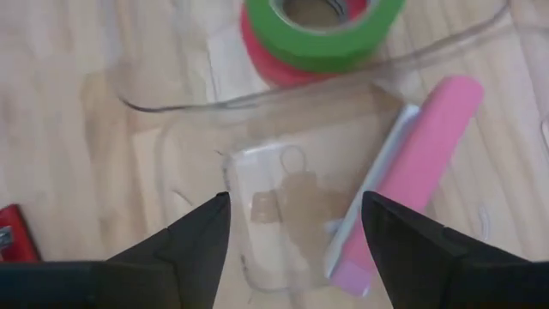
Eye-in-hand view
Input: Estimate the extra distance from the camera to the spot at (360,172) compared with the pink stapler at (421,163). Reply in plain English.
Output: 76 millimetres more distance.
Input: Where along the depth axis is the spot at (38,124), counting from the camera? Reply in plain English.
Output: Approximately 298 millimetres.
Input: Say the depth of the spot at (455,174). Reply in plain English.
Output: Around 254 millimetres.
Input: Work out how far the spot at (294,279) is from the camera's viewpoint. Reply in plain English.
Output: Approximately 259 millimetres.
Input: What's the camera's distance to the spot at (403,80)? Reply in plain English.
Output: 267 millimetres or so.
Input: Distance of the spot at (19,99) from the lens? Reply in plain English.
Output: 303 millimetres or so.
Input: What's the z-distance of the spot at (383,290) from the camera? Reply in plain English.
Output: It's 251 millimetres away.
